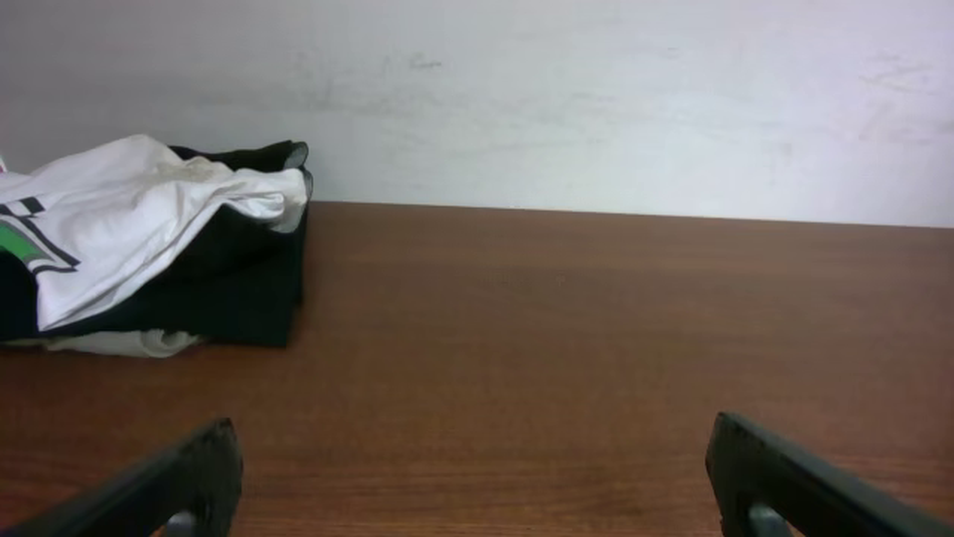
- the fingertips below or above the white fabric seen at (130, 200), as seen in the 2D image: Below.
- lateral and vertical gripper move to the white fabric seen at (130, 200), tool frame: Left: 10.7 inches / down: 1.7 inches.
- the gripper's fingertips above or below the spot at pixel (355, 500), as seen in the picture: Above.
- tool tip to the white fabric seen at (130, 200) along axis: 11.3 inches.
